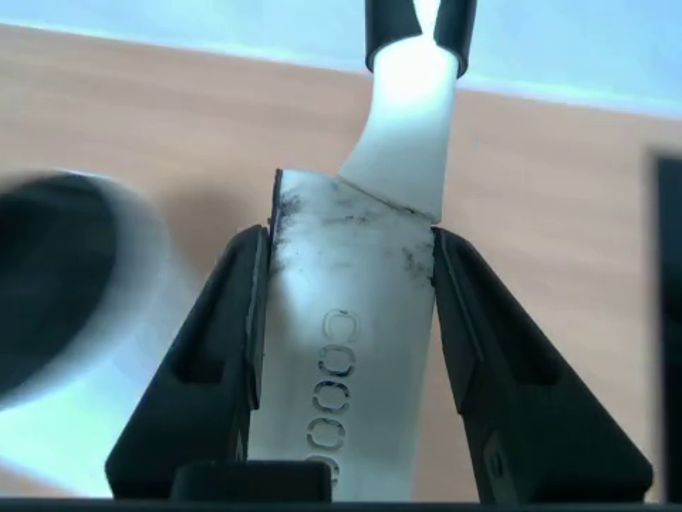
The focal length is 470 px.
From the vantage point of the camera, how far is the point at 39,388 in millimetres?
201

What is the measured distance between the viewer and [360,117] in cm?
59.6

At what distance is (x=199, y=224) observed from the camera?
504mm

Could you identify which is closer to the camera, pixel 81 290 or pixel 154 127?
pixel 81 290

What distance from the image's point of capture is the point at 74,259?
242 mm

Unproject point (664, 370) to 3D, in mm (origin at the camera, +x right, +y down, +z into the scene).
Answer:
(255, 91, 379)

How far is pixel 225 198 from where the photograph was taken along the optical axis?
52.8 centimetres

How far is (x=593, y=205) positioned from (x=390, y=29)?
15.52 inches

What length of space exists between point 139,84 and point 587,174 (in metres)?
0.633

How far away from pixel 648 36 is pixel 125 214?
1.741 feet

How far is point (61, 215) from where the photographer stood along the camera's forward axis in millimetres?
261

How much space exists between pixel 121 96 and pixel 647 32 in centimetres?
67.4

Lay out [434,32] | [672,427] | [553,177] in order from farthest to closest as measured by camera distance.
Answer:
[553,177], [672,427], [434,32]

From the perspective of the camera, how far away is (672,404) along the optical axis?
364 mm

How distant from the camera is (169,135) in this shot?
611 millimetres

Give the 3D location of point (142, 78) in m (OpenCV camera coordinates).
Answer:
(-0.311, -0.278, 0.709)

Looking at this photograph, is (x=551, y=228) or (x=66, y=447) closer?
(x=66, y=447)

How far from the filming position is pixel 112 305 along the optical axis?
22.8 cm

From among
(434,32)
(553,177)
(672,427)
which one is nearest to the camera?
(434,32)

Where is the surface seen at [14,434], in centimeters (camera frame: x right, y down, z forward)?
(-15.3, 8.4, 20.7)

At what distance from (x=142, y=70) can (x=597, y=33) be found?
2.079 feet

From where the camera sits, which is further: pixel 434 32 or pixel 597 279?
pixel 597 279

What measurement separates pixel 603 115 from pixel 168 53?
60.9 cm
